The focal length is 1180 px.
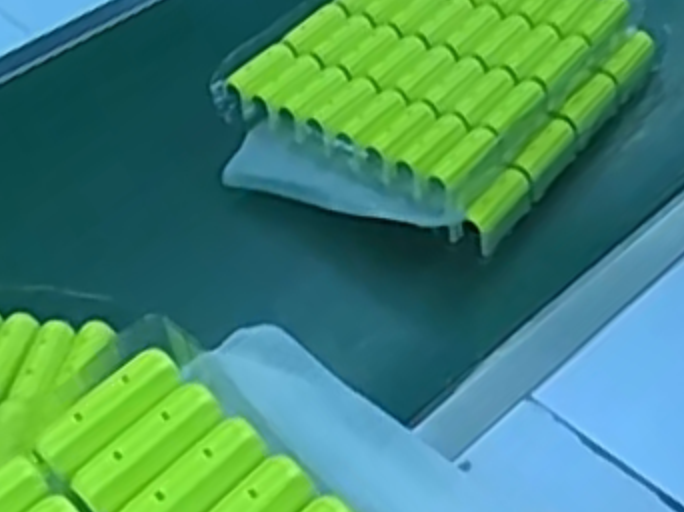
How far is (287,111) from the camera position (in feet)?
3.450

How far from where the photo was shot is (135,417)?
0.564 meters

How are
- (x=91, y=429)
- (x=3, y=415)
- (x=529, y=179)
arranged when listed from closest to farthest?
(x=91, y=429) → (x=3, y=415) → (x=529, y=179)

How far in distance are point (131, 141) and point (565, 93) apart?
56.8cm

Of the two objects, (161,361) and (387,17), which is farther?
(387,17)

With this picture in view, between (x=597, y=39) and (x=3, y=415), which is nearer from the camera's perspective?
(x=3, y=415)

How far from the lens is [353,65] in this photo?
3.595 ft

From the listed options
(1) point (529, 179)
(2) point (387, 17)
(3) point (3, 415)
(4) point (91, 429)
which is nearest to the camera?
(4) point (91, 429)

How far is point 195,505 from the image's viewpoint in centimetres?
52.9

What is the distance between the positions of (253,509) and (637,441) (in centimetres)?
42.1

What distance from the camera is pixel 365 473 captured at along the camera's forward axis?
0.582m

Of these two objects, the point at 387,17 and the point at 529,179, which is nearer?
the point at 529,179

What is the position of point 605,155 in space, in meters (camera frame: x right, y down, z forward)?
(0.253, -0.097, 1.121)

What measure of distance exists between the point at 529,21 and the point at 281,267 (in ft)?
1.123

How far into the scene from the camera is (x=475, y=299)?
3.355 feet

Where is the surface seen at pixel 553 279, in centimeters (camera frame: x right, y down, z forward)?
(19.0, 2.0, 105.5)

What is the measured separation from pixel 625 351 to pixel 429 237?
20.9 centimetres

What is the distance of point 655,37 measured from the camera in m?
1.166

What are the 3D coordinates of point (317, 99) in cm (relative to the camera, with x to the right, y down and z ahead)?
(-2.2, -14.2, 105.5)

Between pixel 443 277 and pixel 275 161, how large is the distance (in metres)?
0.182

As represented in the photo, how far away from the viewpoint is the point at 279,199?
3.433 ft

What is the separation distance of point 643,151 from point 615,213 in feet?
0.238

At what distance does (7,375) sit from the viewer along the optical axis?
3.011 feet
